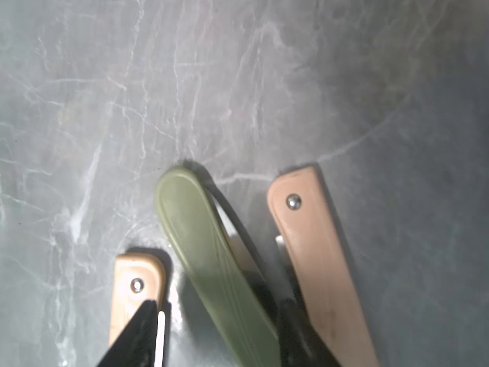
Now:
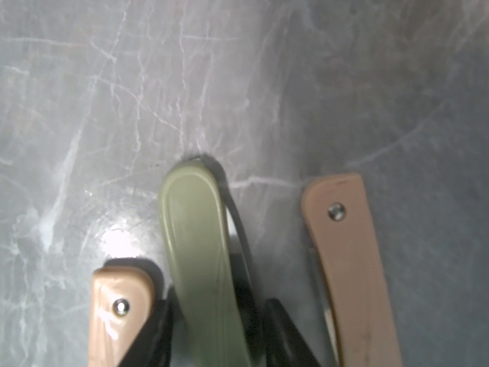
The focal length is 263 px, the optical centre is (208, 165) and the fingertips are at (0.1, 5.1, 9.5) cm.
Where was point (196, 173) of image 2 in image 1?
[182, 174]
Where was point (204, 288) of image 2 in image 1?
[199, 267]
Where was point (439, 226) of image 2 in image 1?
[415, 210]
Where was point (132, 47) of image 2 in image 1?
[138, 77]
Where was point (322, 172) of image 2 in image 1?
[297, 166]
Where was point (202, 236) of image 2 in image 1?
[195, 226]
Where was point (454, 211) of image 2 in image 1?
[430, 195]
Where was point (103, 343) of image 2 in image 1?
[122, 315]
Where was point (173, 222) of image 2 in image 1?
[169, 216]
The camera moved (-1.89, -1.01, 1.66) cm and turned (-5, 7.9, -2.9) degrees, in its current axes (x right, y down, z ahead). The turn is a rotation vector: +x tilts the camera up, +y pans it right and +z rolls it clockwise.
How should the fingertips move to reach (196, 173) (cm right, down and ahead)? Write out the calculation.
In image 1: (182, 174)
Lens distortion: small
Corrected for the turn = (182, 174) rotated by (5, -7.9, 2.9) degrees = (145, 149)
Disparity in x = 145 − 196 = -51 px
Pixels from centre = 145 − 208 = -63 px
Depth = (focal length × move right − pixels from centre × move ahead) ÷ disparity = (263 × (-1.89) − (-63) × 1.66) ÷ (-51) = (-497.07 − (-104.58)) ÷ (-51) = -392.49 ÷ (-51) = 7.7 cm
Right of the camera = (x − centre x) × depth ÷ focal length = (196 − 208) × 7.7 ÷ 263 = -0.4 cm
Down from the camera = (y − centre y) × depth ÷ focal length = (173 − 165) × 7.7 ÷ 263 = 0.2 cm
From the fingertips = (right, down, depth) − fingertips = (-0.4, 0.2, 7.7) − (0.1, 5.1, 9.5) = (-0.5, -4.9, -1.8) cm
Is that point where the fingertips would close? no
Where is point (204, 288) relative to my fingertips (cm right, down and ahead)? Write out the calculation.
In image 1: (199, 267)
Lens distortion: small
Corrected for the turn = (199, 267) rotated by (5, -7.9, 2.9) degrees = (159, 241)
Disparity in y = 241 − 288 = -47 px
Pixels from centre = 241 − 165 = 76 px
Depth = (focal length × move down − pixels from centre × move ahead) ÷ disparity = (263 × (-1.01) − 76 × 1.66) ÷ (-47) = (-265.63 − 126.16) ÷ (-47) = -391.79 ÷ (-47) = 8.3 cm
Right of the camera ≈ -0.1 cm
Down from the camera ≈ 3.6 cm
From the fingertips = (right, down, depth) − fingertips = (-0.1, 3.6, 8.3) − (0.1, 5.1, 9.5) = (-0.2, -1.5, -1.2) cm
Is that point where the fingertips would close? maybe
